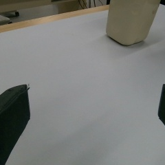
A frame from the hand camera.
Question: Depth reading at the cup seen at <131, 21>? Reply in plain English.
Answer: 0.300 metres from the camera.

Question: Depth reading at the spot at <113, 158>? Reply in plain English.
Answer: 0.166 metres from the camera.

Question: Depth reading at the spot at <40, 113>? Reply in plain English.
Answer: 0.203 metres from the camera.

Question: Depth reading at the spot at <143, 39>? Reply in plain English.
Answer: 0.359 metres from the camera.

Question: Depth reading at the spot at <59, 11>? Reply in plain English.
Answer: 2.121 metres from the camera.

